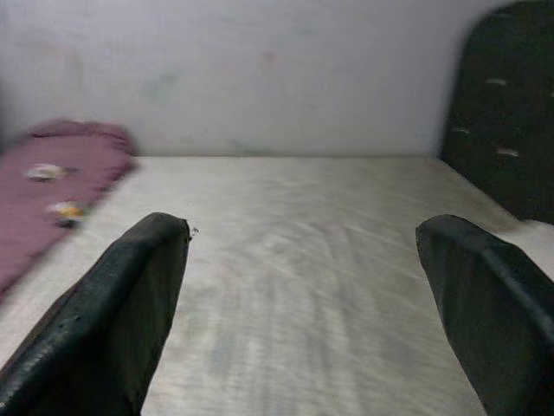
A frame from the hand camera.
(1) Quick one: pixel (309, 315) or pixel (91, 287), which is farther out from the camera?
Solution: I'd go with pixel (309, 315).
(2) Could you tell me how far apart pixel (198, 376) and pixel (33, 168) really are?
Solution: Around 1015 millimeters, point to point.
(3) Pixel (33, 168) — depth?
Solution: Roughly 1187 millimeters from the viewpoint.
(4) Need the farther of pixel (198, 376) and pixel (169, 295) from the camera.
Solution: Pixel (198, 376) is farther.
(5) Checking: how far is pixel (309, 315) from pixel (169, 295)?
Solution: It comes to 614 millimeters.
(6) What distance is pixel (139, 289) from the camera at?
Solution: The depth is 69 millimeters.
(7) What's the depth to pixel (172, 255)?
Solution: 87 millimeters from the camera.
